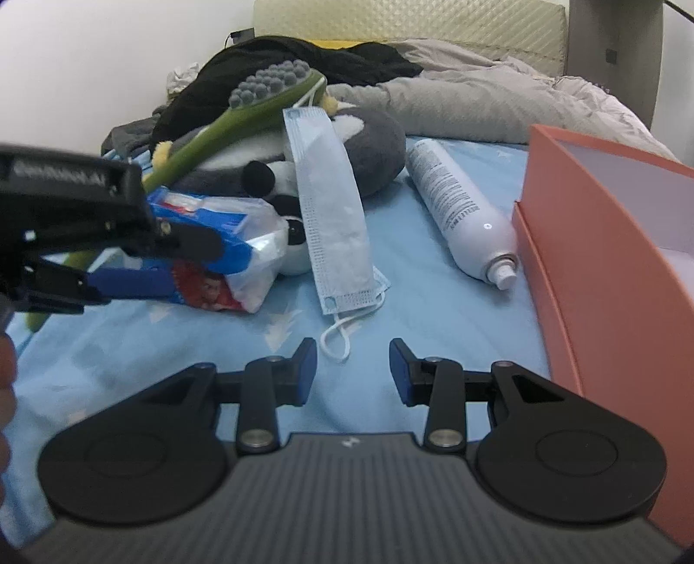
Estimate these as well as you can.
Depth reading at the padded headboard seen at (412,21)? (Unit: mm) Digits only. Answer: 1375
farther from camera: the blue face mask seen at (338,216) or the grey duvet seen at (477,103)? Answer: grey duvet
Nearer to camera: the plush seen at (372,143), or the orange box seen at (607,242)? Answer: orange box
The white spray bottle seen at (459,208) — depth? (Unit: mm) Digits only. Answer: 269
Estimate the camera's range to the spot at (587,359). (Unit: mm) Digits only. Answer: 143
